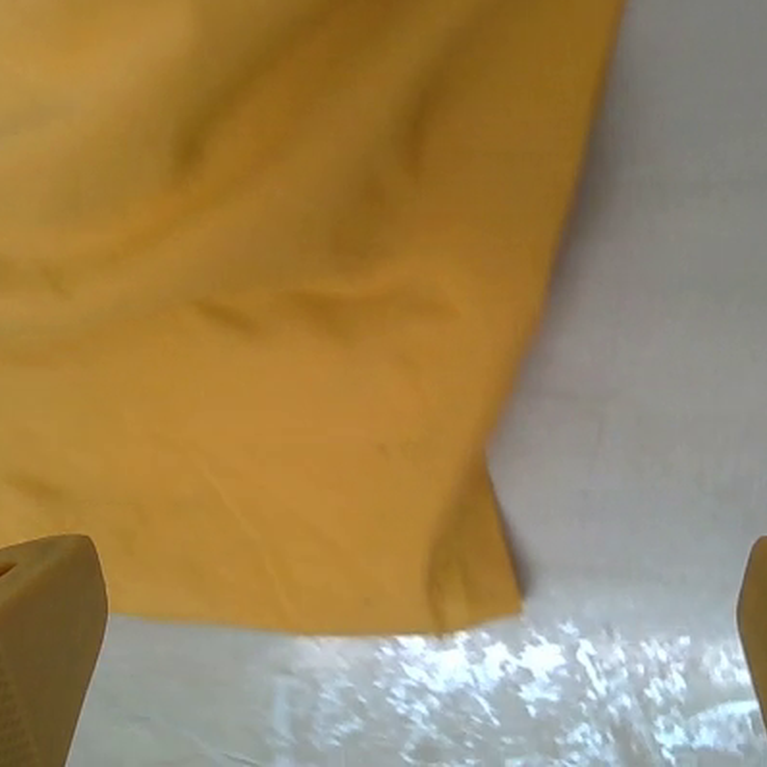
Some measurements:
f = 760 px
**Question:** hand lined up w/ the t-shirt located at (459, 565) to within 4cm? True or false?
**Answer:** false

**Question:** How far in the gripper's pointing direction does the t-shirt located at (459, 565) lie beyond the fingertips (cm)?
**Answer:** 9

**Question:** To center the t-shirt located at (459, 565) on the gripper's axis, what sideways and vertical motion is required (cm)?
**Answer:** right by 1 / down by 9

